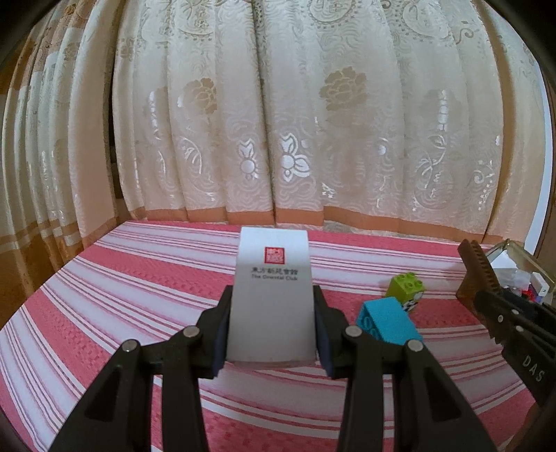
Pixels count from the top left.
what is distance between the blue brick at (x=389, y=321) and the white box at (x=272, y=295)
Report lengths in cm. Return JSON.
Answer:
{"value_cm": 12.9}
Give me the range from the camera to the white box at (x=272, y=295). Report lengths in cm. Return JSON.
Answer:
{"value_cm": 9.9}
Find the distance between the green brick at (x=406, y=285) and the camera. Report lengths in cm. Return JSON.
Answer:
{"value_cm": 18.8}
